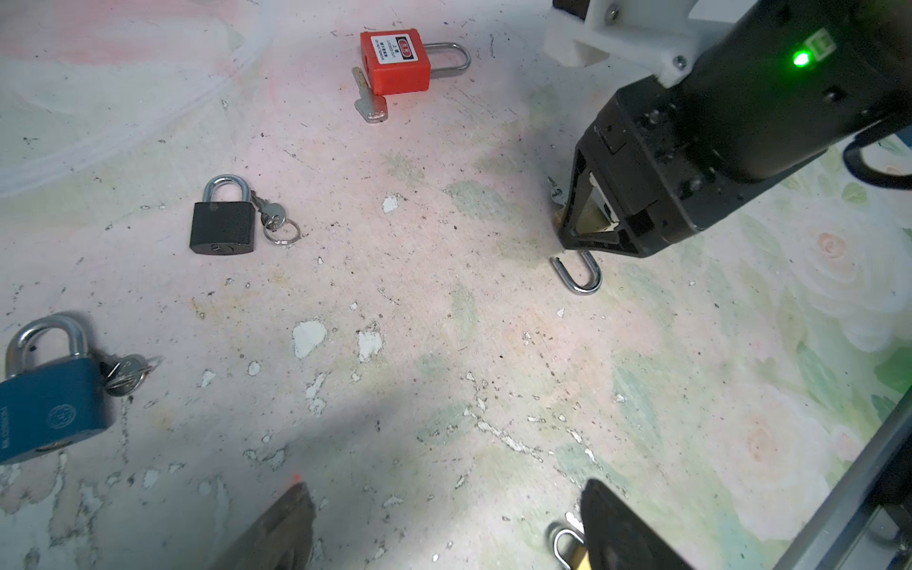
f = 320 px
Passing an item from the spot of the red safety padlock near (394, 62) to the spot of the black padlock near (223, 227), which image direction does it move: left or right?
Left.
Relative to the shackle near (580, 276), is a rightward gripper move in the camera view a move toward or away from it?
Toward.
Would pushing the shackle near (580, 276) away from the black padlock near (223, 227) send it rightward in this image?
Yes.
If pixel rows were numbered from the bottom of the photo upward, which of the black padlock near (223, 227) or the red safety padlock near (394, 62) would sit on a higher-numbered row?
The red safety padlock.
